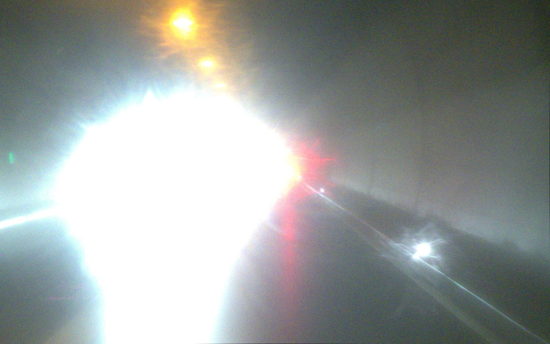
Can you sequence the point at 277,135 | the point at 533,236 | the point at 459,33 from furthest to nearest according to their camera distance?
the point at 277,135 > the point at 459,33 > the point at 533,236

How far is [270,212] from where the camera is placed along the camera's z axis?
29210mm

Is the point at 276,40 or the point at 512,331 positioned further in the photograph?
the point at 276,40

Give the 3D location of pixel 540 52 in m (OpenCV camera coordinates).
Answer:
(3.52, -1.51, 12.92)

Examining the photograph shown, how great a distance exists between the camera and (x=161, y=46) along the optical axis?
3105 cm

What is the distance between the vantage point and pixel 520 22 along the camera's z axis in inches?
536

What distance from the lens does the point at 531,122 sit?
13768 millimetres

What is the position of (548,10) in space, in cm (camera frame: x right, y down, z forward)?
(335, -190, 1195)

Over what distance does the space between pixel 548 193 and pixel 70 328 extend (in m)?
6.91

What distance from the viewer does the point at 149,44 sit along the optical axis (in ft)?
101

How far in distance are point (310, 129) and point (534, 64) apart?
632 inches

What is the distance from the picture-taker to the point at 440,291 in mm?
11234

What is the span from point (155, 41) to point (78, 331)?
2297 centimetres

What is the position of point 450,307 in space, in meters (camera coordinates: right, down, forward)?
(1.85, 1.45, 10.28)

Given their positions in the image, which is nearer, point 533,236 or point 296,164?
point 533,236

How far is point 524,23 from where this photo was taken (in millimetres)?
13764

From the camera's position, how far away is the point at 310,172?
1147 inches

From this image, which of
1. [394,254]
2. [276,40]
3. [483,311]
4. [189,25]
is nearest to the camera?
[483,311]

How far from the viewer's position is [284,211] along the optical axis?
29085mm

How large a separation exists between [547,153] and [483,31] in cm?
429

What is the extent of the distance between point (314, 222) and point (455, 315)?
63.8 feet

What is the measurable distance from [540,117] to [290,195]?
1632 centimetres

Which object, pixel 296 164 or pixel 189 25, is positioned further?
pixel 296 164
